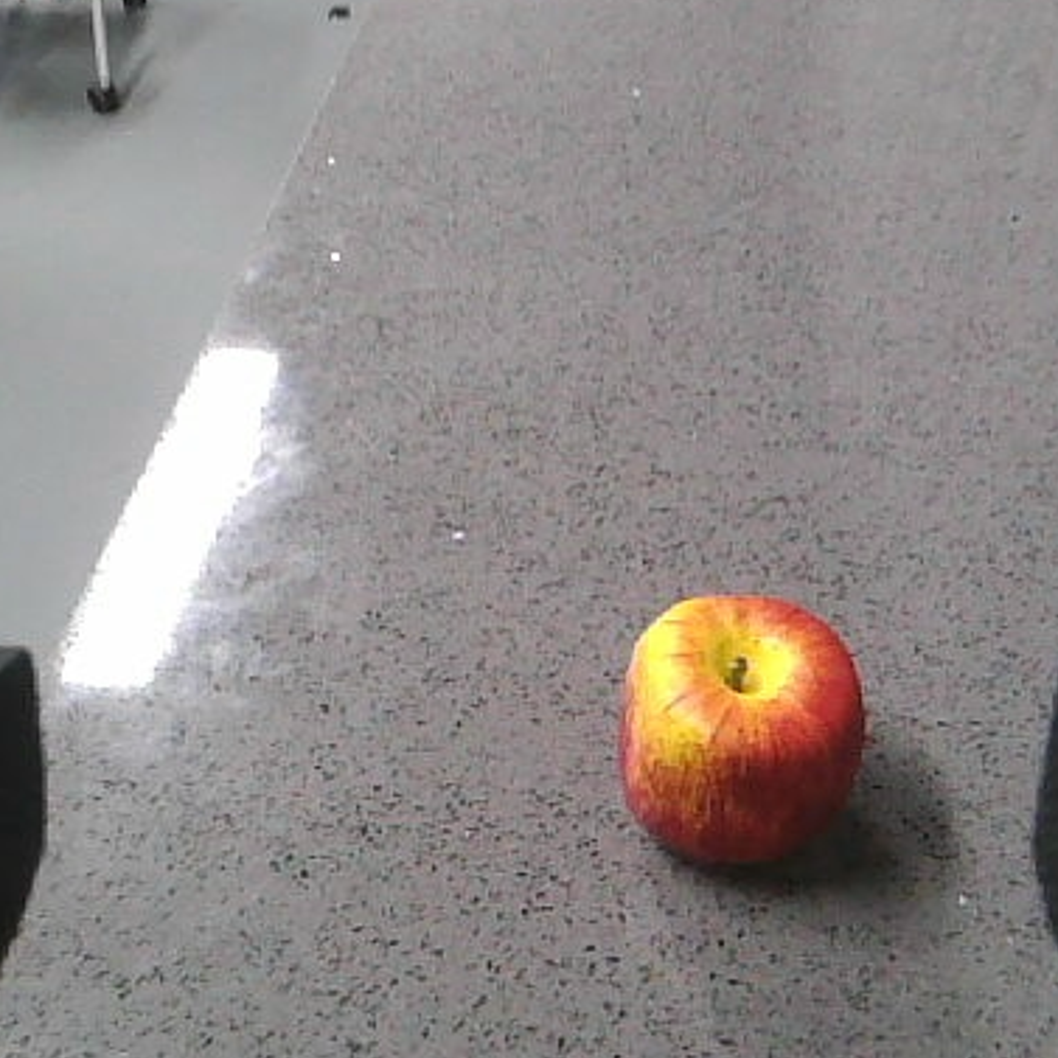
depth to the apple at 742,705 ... 36.8 cm
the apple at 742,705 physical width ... 6.6 cm
